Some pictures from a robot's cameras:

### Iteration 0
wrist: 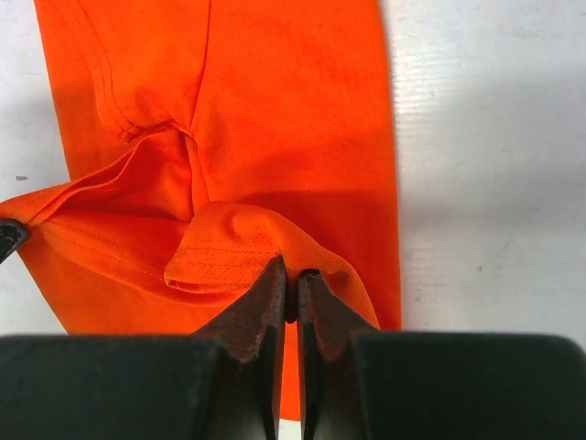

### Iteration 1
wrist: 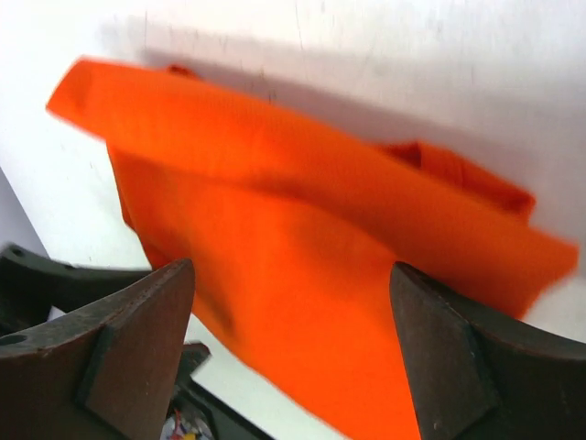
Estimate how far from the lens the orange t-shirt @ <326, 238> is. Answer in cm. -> 16.7 cm from the camera.
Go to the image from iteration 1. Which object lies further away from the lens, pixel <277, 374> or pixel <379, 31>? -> Pixel <277, 374> is more distant.
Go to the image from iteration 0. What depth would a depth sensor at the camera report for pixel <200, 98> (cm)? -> Roughly 20.7 cm.
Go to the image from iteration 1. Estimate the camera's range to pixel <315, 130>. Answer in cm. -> Roughly 13.6 cm from the viewpoint.
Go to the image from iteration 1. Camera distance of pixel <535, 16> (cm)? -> Roughly 10.2 cm.
